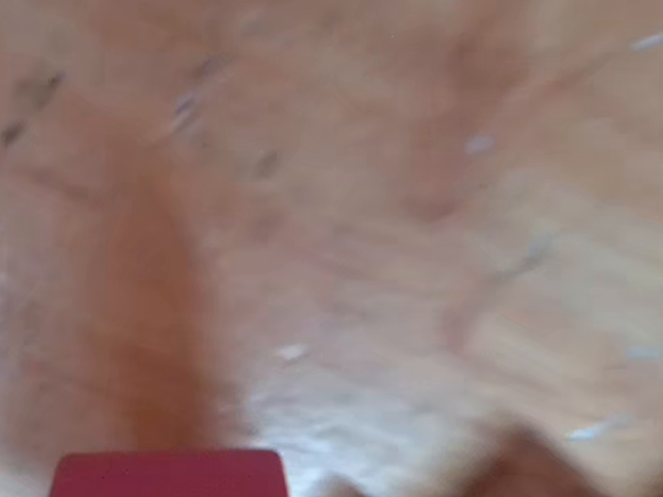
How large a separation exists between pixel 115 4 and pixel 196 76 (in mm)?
13

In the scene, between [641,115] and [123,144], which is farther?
[641,115]

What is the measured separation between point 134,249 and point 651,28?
76 mm

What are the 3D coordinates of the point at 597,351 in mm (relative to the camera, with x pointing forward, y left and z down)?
(123, -41, 17)

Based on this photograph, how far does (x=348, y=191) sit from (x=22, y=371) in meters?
0.055

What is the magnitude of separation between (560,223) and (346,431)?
0.145 ft

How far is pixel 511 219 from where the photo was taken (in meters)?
0.111

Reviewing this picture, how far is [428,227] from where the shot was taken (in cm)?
10.8

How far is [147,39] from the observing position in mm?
89

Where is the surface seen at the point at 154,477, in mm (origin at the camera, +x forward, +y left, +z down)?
(78, 21, 26)

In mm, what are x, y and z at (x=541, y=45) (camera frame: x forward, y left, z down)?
(104, -27, -25)

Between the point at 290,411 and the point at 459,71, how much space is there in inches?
2.10

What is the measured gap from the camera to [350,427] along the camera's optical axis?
11.5 cm

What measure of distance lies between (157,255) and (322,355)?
0.031 m

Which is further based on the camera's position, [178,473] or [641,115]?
[641,115]

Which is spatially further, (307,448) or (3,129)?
(307,448)

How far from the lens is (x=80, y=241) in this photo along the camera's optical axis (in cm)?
9.4

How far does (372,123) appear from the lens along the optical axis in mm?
101

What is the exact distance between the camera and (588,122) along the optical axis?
0.110 meters

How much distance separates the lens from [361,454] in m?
0.118

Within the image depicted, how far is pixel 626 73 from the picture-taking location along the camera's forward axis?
4.29 inches
